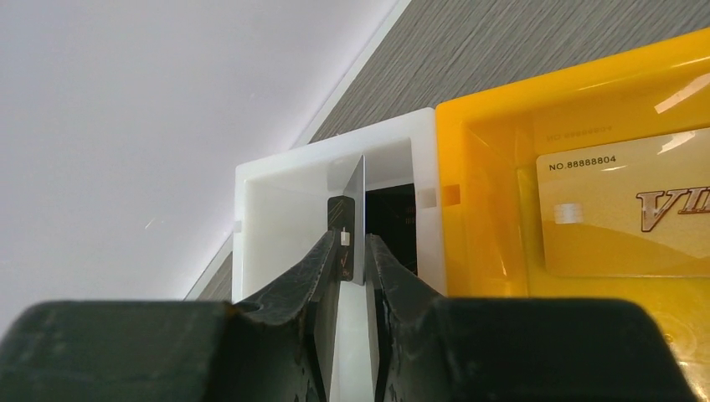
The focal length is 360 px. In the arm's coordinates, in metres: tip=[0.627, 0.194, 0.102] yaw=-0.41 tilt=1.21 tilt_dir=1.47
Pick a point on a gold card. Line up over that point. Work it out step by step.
Gold card: at (625, 190)
Where the gripper would land: (434, 254)
Offset right in the image ≈ 0.092 m
Offset up in the image ≈ 0.019 m
Image right, in the arm's axes = (cos(yaw), sin(yaw)) = (cos(-0.41), sin(-0.41)) = (0.917, -0.399)
Image up, in the arm's axes = (-sin(yaw), cos(yaw)) = (0.399, 0.917)
Move = offset right * image right + offset up * image up = 0.092 * (0.917, -0.399) + 0.019 * (0.399, 0.917) = (0.092, -0.019) m
Goal = tip + move = (0.627, 0.194) + (0.092, -0.019) = (0.719, 0.175) m
Length of the move = sqrt(0.092^2 + (-0.019)^2) = 0.094 m
Already lined up (within 0.02 m)? 0.094 >= 0.02, so no
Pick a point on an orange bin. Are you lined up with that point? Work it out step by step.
Orange bin: at (630, 96)
Where the gripper would land: (434, 254)
Offset right in the image ≈ 0.098 m
Offset up in the image ≈ 0.038 m
Image right, in the arm's axes = (cos(yaw), sin(yaw)) = (cos(-0.41), sin(-0.41)) = (0.917, -0.399)
Image up, in the arm's axes = (-sin(yaw), cos(yaw)) = (0.399, 0.917)
Move = offset right * image right + offset up * image up = 0.098 * (0.917, -0.399) + 0.038 * (0.399, 0.917) = (0.105, -0.004) m
Goal = tip + move = (0.627, 0.194) + (0.105, -0.004) = (0.732, 0.190) m
Length of the move = sqrt(0.105^2 + (-0.004)^2) = 0.105 m
Lined up (within 0.02 m)? 0.105 >= 0.02, so no
